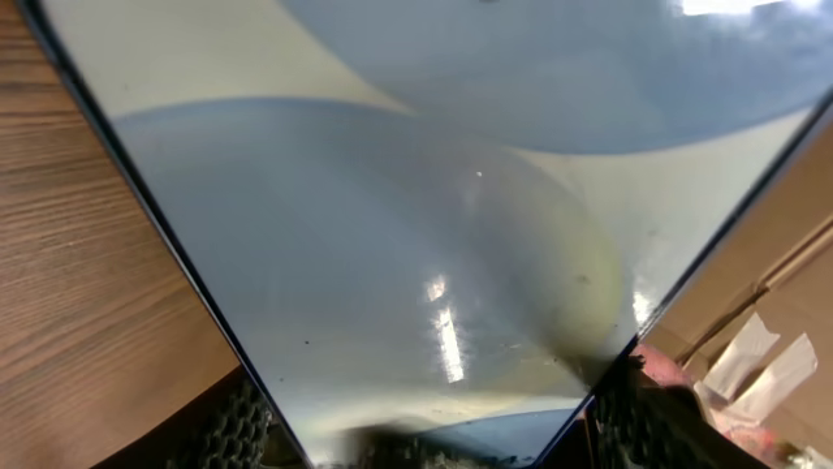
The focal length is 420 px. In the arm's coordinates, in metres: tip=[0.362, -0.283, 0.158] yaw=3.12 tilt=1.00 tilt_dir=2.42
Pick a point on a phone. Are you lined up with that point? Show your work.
Phone: pixel (447, 180)
Where the gripper would land, going straight down: (413, 384)
Gap right in the image ≈ 0.016 m
Gap up in the image ≈ 0.051 m
Image right, in the arm's axes = (cos(yaw), sin(yaw)) = (cos(3.12), sin(3.12)) = (-1.000, 0.022)
Image up, in the arm's axes = (-sin(yaw), cos(yaw)) = (-0.022, -1.000)
Move = gap right * image right + gap up * image up = 0.016 * (-1.000, 0.022) + 0.051 * (-0.022, -1.000) = (-0.017, -0.051) m
New position = tip + move = (0.362, -0.283) + (-0.017, -0.051) = (0.345, -0.334) m
Distance to move = sqrt((-0.017)^2 + (-0.051)^2) = 0.054 m
Lined up (within 0.02 m)? 0.054 >= 0.02, so no
